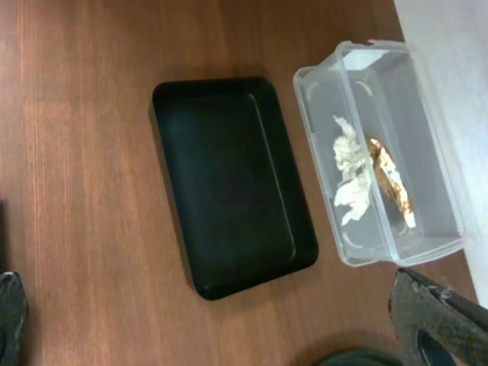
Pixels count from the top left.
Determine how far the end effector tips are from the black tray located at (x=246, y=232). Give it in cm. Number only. 42.0
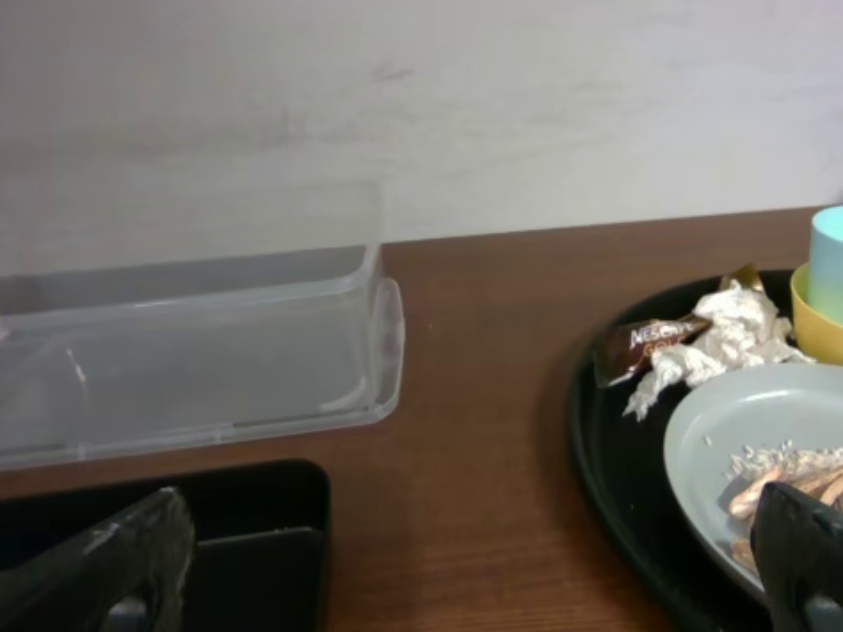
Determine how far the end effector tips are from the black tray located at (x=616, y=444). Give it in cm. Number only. 26.0
